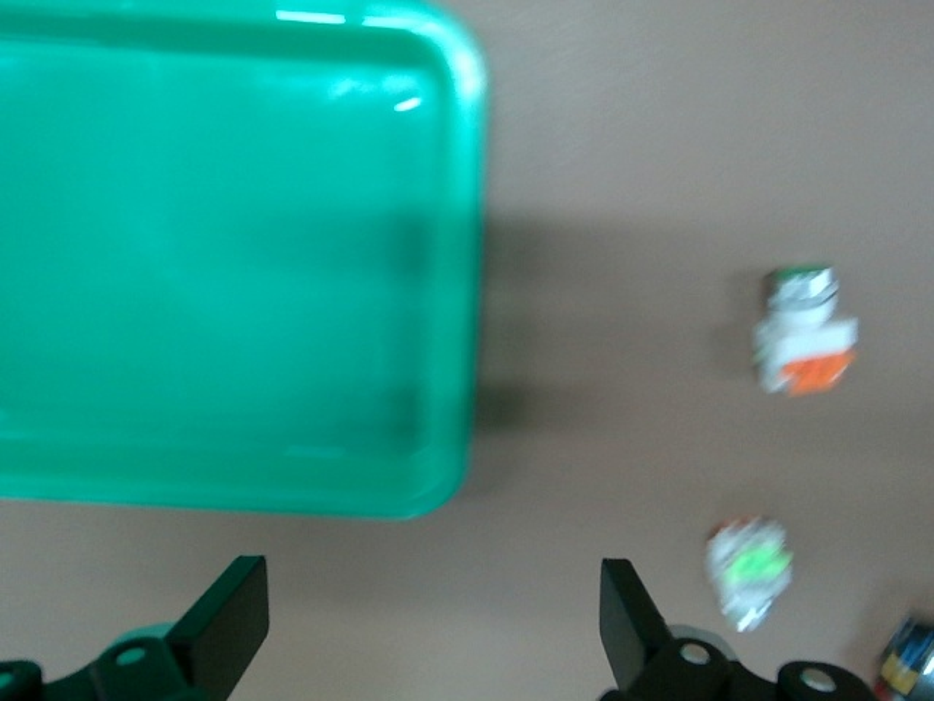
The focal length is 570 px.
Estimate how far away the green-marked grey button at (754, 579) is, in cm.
38.4
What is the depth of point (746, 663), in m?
0.410
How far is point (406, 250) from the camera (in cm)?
30.4
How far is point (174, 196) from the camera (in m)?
0.294
